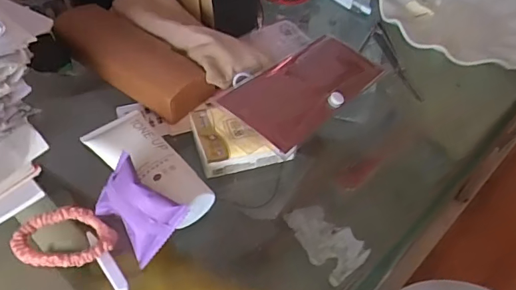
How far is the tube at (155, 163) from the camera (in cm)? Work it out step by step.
Endpoints: (106, 124), (206, 213)
Real size ≈ 10.3 cm
Size in pixels = √((206 − 106)² + (213 − 124)²) = 134 px
Focal length ≈ 470 px
Depth = focal length × real size ÷ size in pixels = 470 × 10.3 ÷ 134 = 36.1 cm
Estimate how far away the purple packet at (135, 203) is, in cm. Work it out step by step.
Endpoints: (106, 182), (169, 238)
Real size ≈ 5.7 cm
Size in pixels = √((169 − 106)² + (238 − 182)²) = 84 px
Depth = focal length × real size ÷ size in pixels = 470 × 5.7 ÷ 84 = 31.9 cm
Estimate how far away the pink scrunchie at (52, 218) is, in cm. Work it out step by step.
Endpoints: (15, 256), (108, 225)
Real size ≈ 6.7 cm
Size in pixels = √((108 − 15)² + (256 − 225)²) = 98 px
Depth = focal length × real size ÷ size in pixels = 470 × 6.7 ÷ 98 = 32.1 cm
